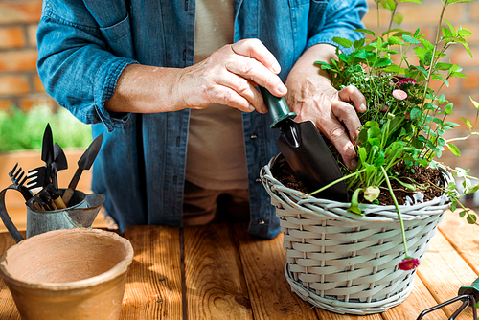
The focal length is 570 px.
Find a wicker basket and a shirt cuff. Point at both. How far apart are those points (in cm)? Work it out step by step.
Wicker basket: pixel (351, 247), depth ≈ 87.4 cm
Shirt cuff: pixel (108, 90), depth ≈ 105.1 cm
Offset in the image plane ≈ 48.8 cm
Depth offset = 105.1 − 87.4 = 17.7 cm
Total distance = √(offset in the image plane² + depth offset²) = √(48.8² + 17.7²) = 51.9 cm
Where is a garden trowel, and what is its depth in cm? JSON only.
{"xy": [306, 150], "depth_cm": 91.4}
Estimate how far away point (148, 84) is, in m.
1.045
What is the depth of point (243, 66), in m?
0.947
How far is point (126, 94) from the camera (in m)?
1.061
